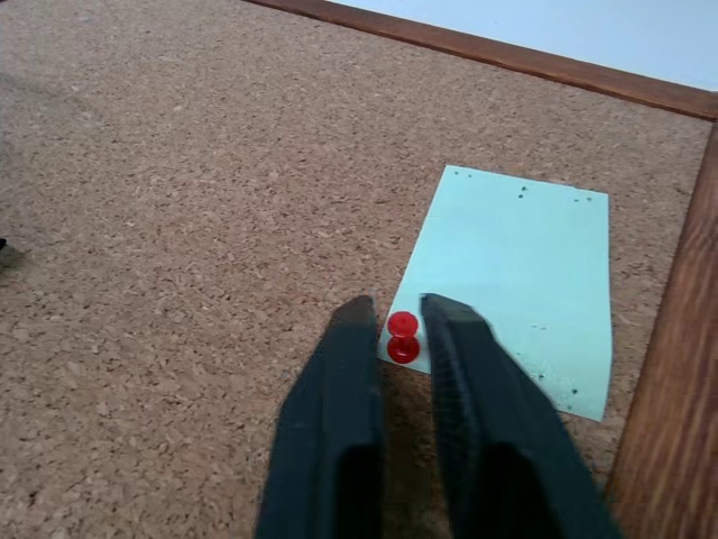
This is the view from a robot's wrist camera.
Q: Tell me how far it is between point (641, 82) and the red pushpin at pixel (401, 337). (in m) Just the number.
A: 0.156
Q: Along the viewing direction, how far away is the green note at pixel (527, 281) (m)? Just the number.
A: 0.115
Q: How far do you reckon the green note at pixel (527, 281) is from point (403, 236) (m)? Just the number.
A: 0.035
Q: How far is point (580, 81) away from point (300, 44) (m)? Just the number.
A: 0.123
Q: How far does point (416, 391) sit from point (186, 125) (m)? Just the number.
A: 0.129
